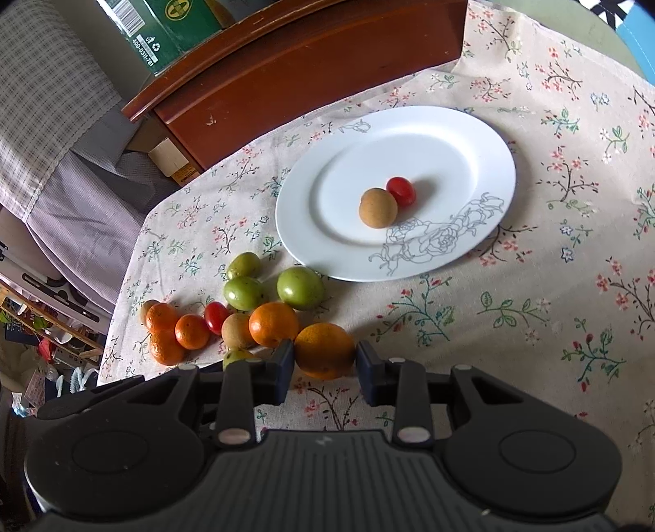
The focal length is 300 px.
please estimate depth for the spot at pixel 350,264
Use meters. Format: JSON
Answer: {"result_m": 0.204}
Given 0.31 m, is the tan round fruit seen at 378,208 nearer the camera than that? Format: JSON
Answer: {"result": true}
How far does the camera sit from the orange seen at 325,349? Use meters. Format: JSON
Answer: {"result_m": 0.137}
Measure how much further back the spot at pixel 75,156 is relative to the cherry tomato seen at 400,191. Use meters. Format: JSON
Answer: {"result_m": 0.197}
If you measured straight from the white plate seen at 409,143 to the orange seen at 325,349 with a ruler, what would you get? Use meters. Format: JSON
Answer: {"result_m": 0.212}
